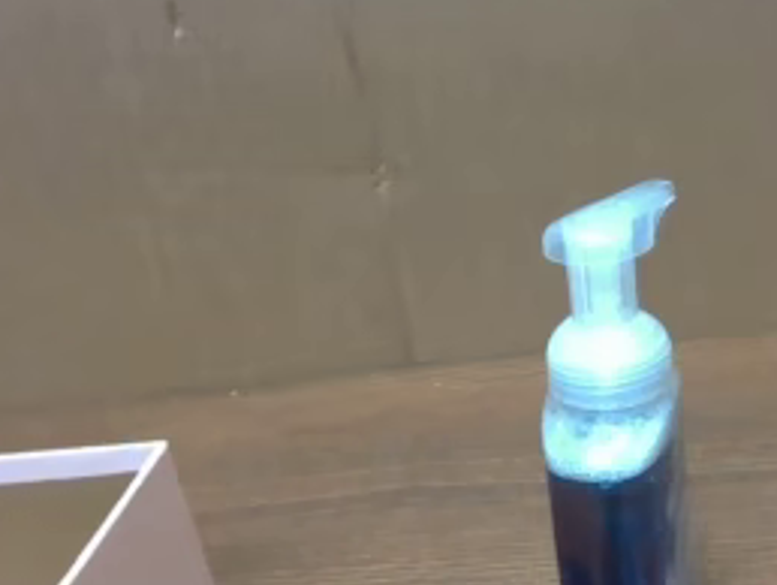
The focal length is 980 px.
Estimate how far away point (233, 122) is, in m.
0.59
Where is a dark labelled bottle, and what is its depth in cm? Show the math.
Pixel: (609, 417)
Opposite edges: (543, 442), (678, 435)
Span in the image = √((678 − 543)² + (442 − 435)²) = 135 px
Physical span ≈ 4.4 cm
Depth = focal length × physical span ÷ span in the image = 980 × 4.4 ÷ 135 = 31.9 cm
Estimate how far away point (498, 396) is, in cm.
59.5
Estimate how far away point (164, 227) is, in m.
0.62
